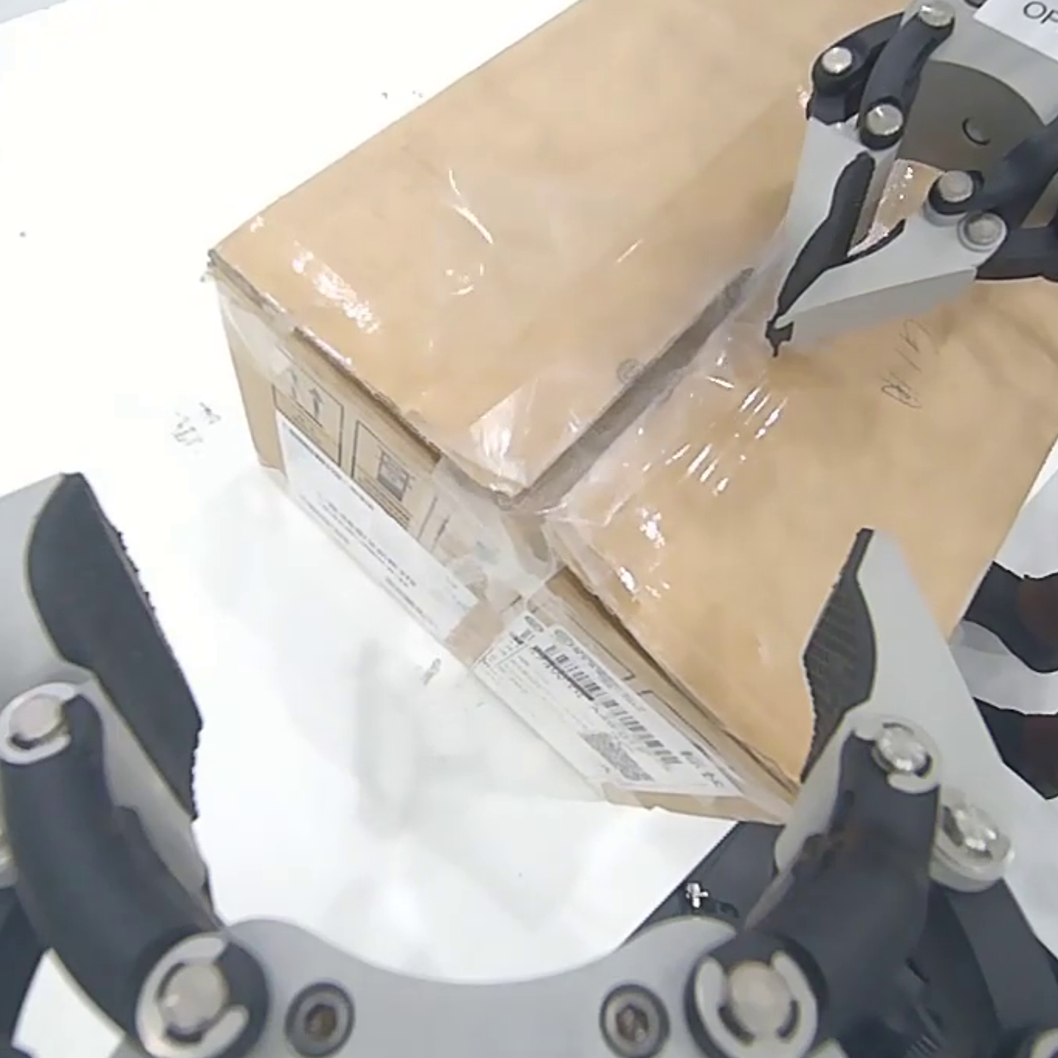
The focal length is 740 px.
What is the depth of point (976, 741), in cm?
8.7
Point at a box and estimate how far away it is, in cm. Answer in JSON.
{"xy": [501, 353], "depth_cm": 22.0}
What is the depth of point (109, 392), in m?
0.36
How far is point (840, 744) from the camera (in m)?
0.09
